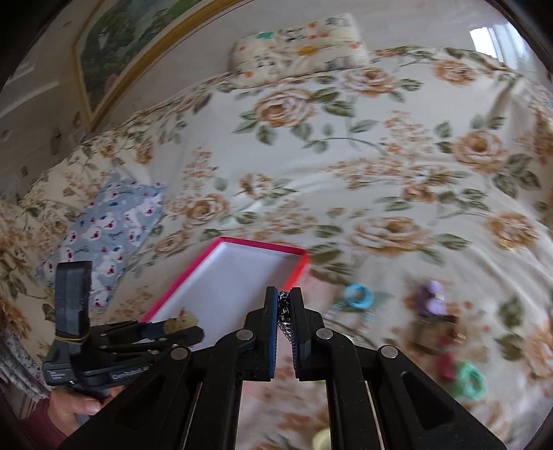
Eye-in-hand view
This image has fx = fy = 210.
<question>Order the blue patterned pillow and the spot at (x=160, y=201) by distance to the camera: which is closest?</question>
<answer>The blue patterned pillow is nearer the lens.</answer>
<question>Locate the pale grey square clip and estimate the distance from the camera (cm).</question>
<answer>I can't spot any pale grey square clip.</answer>
